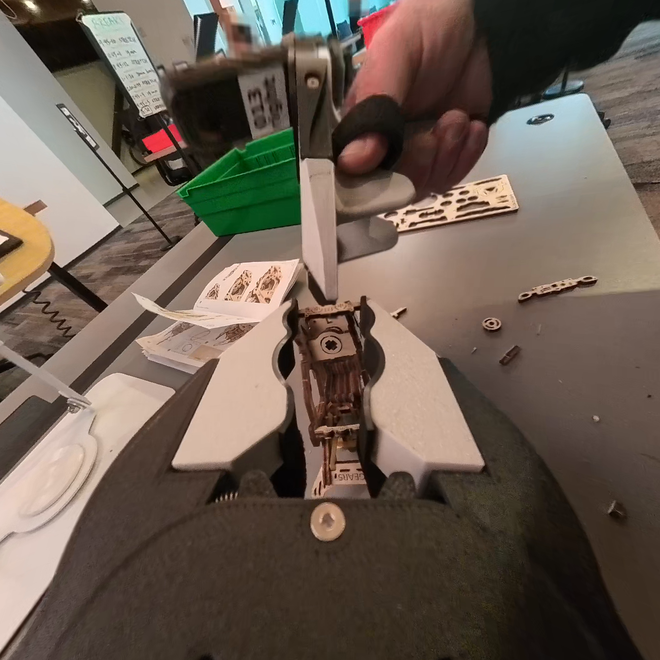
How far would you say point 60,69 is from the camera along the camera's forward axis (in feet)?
14.724

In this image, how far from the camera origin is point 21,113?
354.0 centimetres

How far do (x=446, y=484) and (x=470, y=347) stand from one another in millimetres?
183

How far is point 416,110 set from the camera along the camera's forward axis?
16.0cm

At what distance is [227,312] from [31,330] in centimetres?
347.7

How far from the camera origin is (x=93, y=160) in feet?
13.759

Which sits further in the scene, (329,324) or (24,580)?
(24,580)

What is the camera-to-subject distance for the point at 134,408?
0.303 metres

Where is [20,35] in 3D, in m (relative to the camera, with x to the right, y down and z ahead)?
(-4.137, -3.935, 3.701)

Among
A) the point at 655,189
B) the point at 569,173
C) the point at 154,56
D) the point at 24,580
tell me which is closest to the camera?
the point at 24,580

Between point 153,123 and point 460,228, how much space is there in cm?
308.6

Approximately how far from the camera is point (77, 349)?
45.3 centimetres

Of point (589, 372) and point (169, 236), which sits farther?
point (169, 236)

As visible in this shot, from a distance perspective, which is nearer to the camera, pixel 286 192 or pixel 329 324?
pixel 329 324

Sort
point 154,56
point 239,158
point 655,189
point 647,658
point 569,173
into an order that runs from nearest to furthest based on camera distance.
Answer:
point 647,658, point 569,173, point 239,158, point 655,189, point 154,56

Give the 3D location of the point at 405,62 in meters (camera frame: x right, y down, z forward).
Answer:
(0.038, -0.134, 0.139)

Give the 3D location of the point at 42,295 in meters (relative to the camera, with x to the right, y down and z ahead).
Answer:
(-3.356, -0.408, 3.236)

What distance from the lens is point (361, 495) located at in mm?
177

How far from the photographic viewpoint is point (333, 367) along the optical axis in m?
0.155

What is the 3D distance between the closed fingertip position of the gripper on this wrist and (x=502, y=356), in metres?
0.143

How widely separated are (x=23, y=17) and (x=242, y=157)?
6951mm

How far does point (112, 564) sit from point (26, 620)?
0.286 metres

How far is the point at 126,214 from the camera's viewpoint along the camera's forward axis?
435.6cm

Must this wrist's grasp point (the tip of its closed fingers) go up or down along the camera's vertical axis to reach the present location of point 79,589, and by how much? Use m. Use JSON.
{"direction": "down", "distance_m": 0.057}

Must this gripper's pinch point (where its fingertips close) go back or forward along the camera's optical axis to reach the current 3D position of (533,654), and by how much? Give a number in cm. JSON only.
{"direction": "back", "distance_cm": 11.5}

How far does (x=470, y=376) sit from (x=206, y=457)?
0.193 m

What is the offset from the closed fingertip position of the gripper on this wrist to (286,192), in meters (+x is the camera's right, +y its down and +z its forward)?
(-0.068, -0.200, 0.282)
